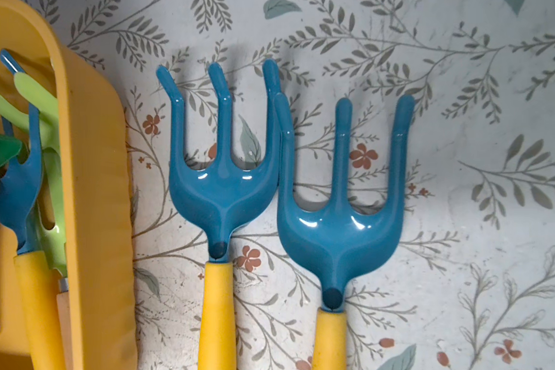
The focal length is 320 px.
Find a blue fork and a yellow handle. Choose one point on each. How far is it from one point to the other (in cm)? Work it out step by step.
Blue fork: pixel (222, 196), depth ≈ 20.4 cm
Yellow handle: pixel (218, 324), depth ≈ 19.9 cm
Gap in the image plane ≈ 7.4 cm
Depth gap = 20.4 - 19.9 = 0.5 cm
Distance = sqrt(gap in the image plane^2 + depth gap^2) = sqrt(7.4^2 + 0.5^2) = 7.4 cm
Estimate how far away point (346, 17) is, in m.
0.193
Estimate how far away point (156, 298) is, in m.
0.227
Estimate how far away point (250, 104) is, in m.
0.207
